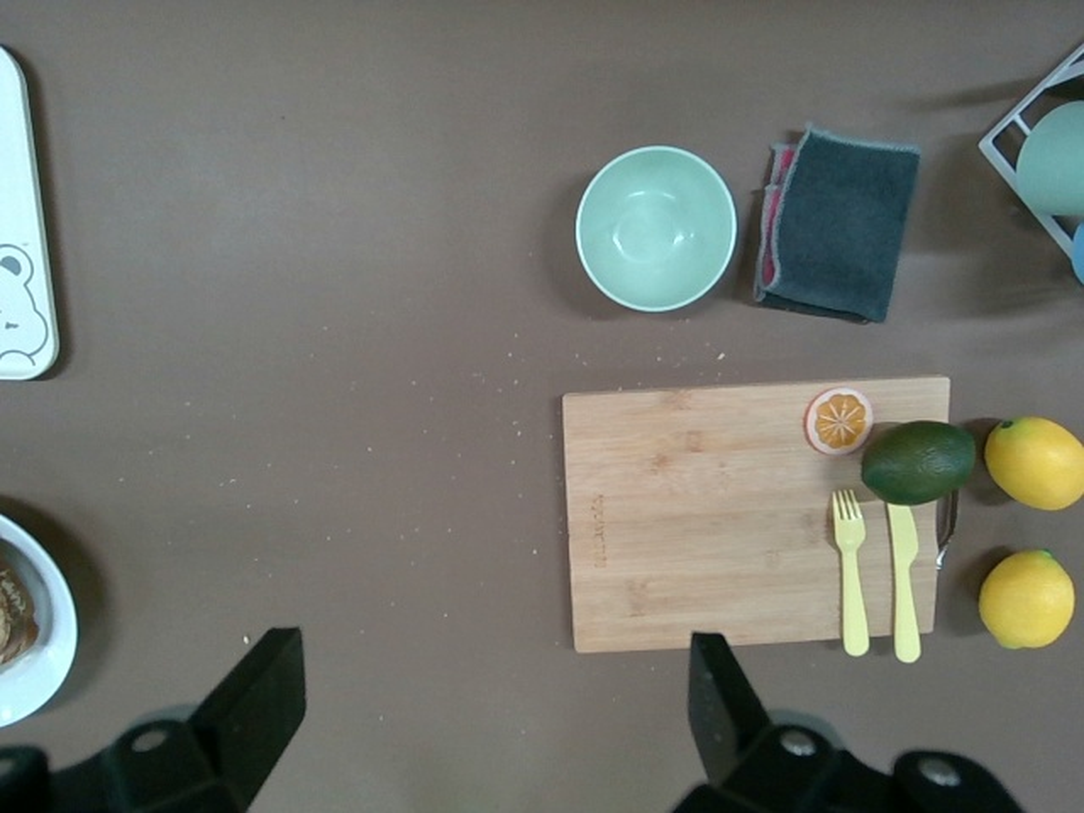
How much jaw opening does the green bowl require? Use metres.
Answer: 0.120 m
